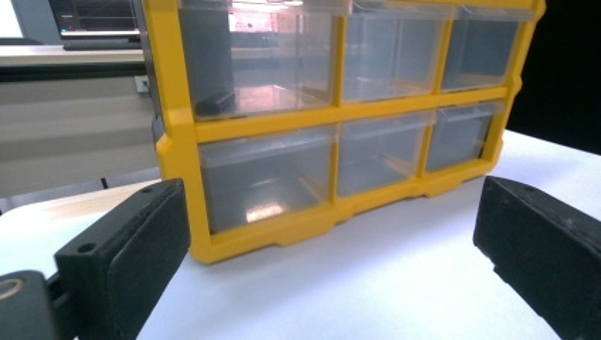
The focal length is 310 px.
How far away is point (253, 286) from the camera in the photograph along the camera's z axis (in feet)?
0.770

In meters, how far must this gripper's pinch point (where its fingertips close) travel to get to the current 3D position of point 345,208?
0.189

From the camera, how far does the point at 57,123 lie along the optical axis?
1120 millimetres

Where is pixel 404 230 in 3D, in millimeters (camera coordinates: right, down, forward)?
(103, 60, 304)

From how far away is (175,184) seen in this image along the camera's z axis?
8.9 cm

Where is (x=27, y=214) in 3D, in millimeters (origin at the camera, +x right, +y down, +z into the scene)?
(-305, 50, 340)

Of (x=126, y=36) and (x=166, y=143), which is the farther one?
(x=126, y=36)

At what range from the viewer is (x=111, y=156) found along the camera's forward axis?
1247mm

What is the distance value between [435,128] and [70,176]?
1368 mm

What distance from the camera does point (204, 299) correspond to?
223mm

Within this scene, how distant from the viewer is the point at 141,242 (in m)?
0.069

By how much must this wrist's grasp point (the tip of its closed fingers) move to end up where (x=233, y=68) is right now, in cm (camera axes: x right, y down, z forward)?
(-5.6, -7.6, 9.5)

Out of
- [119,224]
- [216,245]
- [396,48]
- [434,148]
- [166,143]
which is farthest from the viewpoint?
[434,148]

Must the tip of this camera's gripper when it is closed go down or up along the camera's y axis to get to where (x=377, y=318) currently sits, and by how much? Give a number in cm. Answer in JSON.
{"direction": "down", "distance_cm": 9.5}

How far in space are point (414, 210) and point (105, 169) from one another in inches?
51.47

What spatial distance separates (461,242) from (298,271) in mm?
158

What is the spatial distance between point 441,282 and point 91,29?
1653mm

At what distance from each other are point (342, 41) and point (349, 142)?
0.089 metres

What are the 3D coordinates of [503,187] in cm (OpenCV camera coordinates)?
(5.5, 0.5, 8.4)

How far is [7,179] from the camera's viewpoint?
1.112 metres

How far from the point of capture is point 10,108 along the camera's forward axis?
1.039m

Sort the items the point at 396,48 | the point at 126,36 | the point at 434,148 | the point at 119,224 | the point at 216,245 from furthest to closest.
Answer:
the point at 126,36
the point at 434,148
the point at 396,48
the point at 216,245
the point at 119,224

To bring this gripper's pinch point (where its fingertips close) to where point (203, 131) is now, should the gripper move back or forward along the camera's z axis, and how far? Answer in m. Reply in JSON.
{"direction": "forward", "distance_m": 0.094}

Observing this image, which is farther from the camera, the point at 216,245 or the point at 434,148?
the point at 434,148

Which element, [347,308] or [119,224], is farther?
[347,308]

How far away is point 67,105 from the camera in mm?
1115

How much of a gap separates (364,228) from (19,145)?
1.335 m
